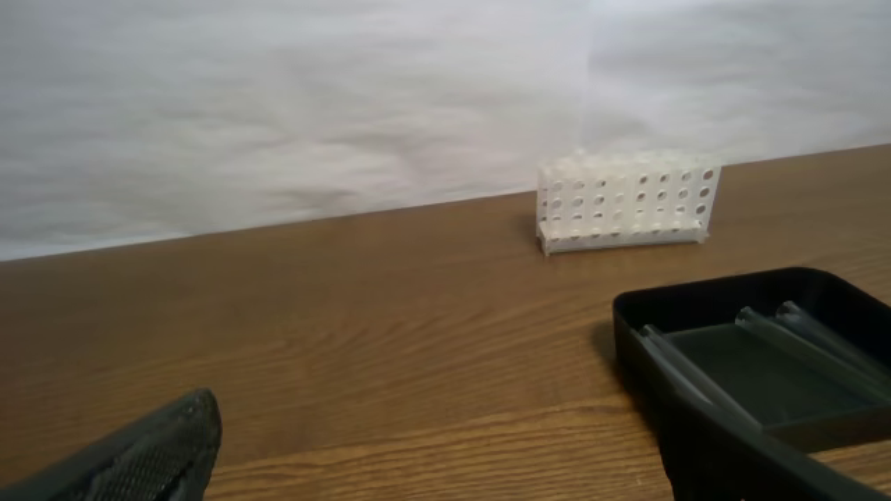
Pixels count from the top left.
1. Check the length of the rack. Report lengths in mm.
190 mm or so.
2. How wide is the rack, for grasping purposes? Report lengths in mm.
It's about 98 mm across.
3. Distance, the rack at (627, 203) to the tray at (653, 323)? Report lengths in mm.
Approximately 161 mm.
